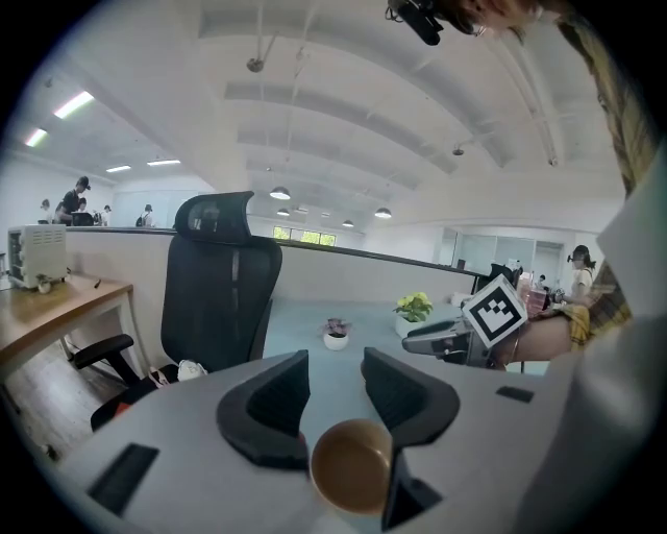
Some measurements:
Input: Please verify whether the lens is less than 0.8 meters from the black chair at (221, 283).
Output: Yes.
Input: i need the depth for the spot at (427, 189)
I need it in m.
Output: 4.00 meters.
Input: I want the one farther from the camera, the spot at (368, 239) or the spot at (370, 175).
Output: The spot at (368, 239).
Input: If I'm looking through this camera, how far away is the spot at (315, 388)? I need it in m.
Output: 0.25 meters.
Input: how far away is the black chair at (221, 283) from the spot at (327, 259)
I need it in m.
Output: 0.44 meters.
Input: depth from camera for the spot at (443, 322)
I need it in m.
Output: 0.26 meters.
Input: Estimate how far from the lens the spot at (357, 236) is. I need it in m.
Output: 5.73 meters.
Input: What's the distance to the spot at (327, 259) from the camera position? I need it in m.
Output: 0.71 meters.
